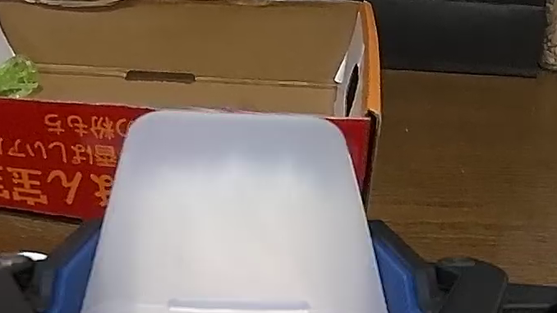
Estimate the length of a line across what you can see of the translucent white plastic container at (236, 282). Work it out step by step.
True size ≈ 4.7 cm
Edges: (94, 264), (375, 262)
Size in pixels = √((375 − 94)² + (264 − 262)²) = 281 px
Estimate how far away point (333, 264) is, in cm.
9.6
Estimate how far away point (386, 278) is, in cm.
10.5
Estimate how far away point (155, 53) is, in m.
0.497
